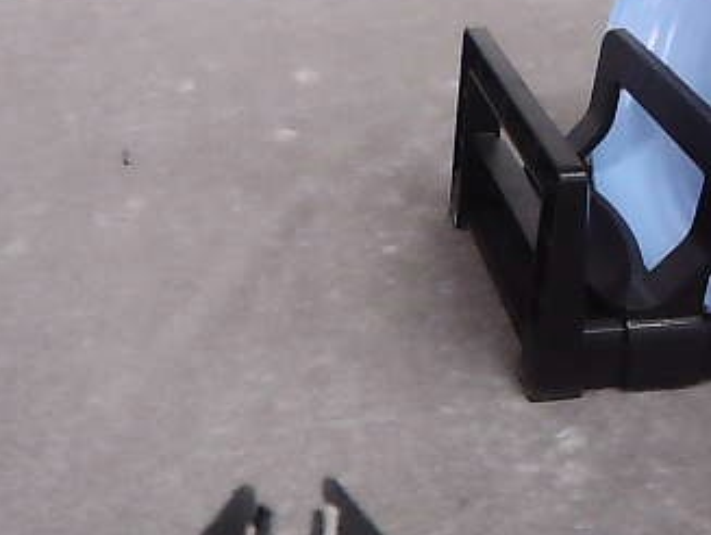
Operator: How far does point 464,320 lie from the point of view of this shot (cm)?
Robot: 35.2
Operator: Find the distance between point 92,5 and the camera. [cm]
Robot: 66.6
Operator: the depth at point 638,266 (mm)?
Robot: 333
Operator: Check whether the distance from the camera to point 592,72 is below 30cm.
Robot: no
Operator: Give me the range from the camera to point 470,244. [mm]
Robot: 396
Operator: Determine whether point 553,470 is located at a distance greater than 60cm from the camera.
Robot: no
